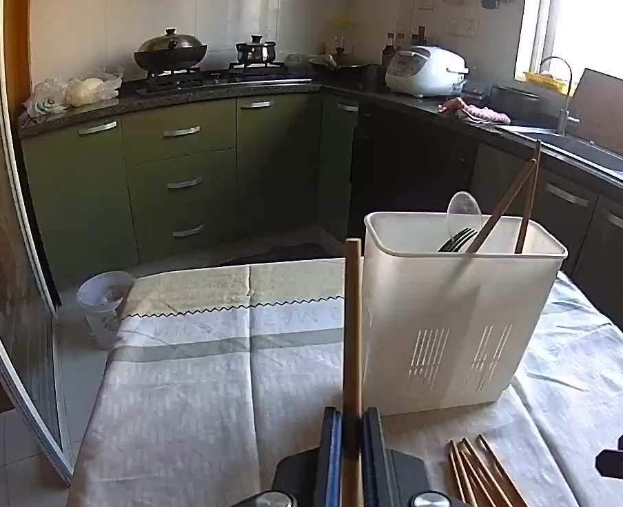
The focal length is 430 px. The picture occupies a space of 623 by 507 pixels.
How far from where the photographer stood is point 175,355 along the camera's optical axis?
1.288 ft

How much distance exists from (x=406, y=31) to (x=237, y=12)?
862 millimetres

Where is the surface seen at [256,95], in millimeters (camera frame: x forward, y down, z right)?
(1678, -661, -237)

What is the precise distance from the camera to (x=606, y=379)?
364 mm

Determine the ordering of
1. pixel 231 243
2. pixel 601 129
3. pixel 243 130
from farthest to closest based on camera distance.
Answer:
pixel 231 243 > pixel 243 130 > pixel 601 129

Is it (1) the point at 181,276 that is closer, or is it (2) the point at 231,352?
(2) the point at 231,352

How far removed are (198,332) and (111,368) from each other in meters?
0.099

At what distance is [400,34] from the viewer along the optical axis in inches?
76.35

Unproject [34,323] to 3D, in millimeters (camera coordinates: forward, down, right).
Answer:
(1149, 188, -904)

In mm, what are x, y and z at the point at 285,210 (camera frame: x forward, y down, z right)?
(2022, -205, -124)

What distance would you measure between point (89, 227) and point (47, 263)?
24.2 cm

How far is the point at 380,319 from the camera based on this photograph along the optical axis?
0.280 metres

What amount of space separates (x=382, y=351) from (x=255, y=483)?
13.5 cm

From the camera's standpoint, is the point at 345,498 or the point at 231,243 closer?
the point at 345,498

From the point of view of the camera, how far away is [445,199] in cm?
131.3

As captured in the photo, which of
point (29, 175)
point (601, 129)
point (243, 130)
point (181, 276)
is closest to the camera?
point (181, 276)

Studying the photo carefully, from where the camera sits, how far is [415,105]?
1359mm

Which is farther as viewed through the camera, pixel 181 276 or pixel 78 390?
pixel 78 390

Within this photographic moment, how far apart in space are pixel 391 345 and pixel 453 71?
1.565 meters

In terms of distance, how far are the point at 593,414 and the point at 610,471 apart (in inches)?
6.07

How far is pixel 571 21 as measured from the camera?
4.329ft

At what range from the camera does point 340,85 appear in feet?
5.730

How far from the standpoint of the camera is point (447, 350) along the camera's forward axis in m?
0.297
